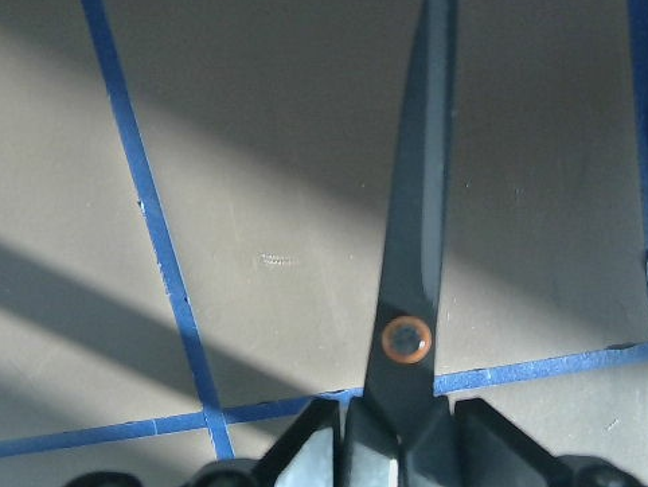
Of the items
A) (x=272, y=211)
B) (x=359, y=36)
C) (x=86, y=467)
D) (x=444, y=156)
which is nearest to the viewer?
(x=444, y=156)

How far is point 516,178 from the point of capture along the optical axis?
28.1 centimetres

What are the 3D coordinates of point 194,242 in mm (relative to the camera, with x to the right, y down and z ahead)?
(-62, 0, 306)

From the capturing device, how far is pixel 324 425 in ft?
0.42

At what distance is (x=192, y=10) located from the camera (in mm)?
281

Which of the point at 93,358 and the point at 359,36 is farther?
the point at 93,358

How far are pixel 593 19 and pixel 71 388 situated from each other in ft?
1.02

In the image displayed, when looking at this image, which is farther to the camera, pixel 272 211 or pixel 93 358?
pixel 93 358

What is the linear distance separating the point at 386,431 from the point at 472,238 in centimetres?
17.1

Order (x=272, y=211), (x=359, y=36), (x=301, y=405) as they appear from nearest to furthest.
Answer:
(x=359, y=36)
(x=272, y=211)
(x=301, y=405)

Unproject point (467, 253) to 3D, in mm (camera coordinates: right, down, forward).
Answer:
(67, 5, 290)

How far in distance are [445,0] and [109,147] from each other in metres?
0.21

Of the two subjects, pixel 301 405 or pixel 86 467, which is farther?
pixel 86 467

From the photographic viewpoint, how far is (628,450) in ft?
1.00

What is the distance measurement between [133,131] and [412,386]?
0.21 m

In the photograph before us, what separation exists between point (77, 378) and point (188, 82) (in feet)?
0.55

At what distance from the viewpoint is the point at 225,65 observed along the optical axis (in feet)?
0.93

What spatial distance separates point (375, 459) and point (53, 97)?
0.792ft

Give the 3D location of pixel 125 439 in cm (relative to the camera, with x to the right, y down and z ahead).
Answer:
(-10.7, 10.6, 34.0)

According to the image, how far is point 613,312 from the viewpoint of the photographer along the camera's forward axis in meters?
0.29

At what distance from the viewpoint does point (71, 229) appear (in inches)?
12.33

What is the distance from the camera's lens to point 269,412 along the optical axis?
0.32 meters

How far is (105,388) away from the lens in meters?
0.33
